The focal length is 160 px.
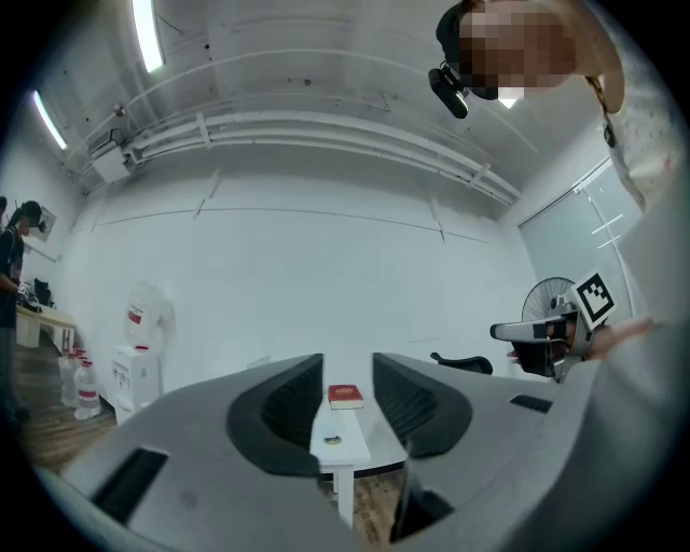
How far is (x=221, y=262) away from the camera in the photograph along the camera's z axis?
106.9 centimetres

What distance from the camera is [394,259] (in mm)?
1350

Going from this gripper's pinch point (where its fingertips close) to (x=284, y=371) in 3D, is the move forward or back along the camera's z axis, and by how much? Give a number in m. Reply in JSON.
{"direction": "back", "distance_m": 0.028}

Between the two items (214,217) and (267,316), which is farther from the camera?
(214,217)

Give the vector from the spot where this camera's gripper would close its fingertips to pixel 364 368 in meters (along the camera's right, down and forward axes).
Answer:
(0.108, 0.587, 0.908)

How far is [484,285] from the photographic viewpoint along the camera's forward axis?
4.864ft

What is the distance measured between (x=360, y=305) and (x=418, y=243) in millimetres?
845

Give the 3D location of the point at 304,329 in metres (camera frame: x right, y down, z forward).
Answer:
(-0.291, 0.368, 1.039)

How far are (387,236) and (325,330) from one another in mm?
954

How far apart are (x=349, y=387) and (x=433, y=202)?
2041 mm

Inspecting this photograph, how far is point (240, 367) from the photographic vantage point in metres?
0.87

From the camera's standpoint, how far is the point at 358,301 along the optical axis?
1.17 meters

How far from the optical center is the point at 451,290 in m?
1.36

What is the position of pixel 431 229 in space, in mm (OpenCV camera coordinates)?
(882, -480, 1571)

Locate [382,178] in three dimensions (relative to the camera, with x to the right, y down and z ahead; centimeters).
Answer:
(39.8, -112.1, 171.0)

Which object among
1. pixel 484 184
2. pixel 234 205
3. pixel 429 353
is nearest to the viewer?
pixel 429 353

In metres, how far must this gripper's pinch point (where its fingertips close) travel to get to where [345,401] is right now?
0.81

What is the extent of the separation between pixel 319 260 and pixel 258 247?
0.50 meters

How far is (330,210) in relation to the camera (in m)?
1.40

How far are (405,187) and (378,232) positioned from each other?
2.787 feet

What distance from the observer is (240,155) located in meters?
1.48

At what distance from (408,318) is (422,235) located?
84.1 centimetres

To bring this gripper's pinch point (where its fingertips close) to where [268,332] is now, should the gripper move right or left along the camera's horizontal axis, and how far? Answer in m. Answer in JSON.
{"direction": "left", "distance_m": 0.533}

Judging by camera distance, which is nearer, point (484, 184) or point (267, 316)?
point (267, 316)

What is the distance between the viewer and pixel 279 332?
1.00 meters

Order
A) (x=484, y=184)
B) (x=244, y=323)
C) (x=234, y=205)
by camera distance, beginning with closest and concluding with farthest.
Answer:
(x=244, y=323), (x=234, y=205), (x=484, y=184)

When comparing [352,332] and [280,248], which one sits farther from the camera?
[280,248]
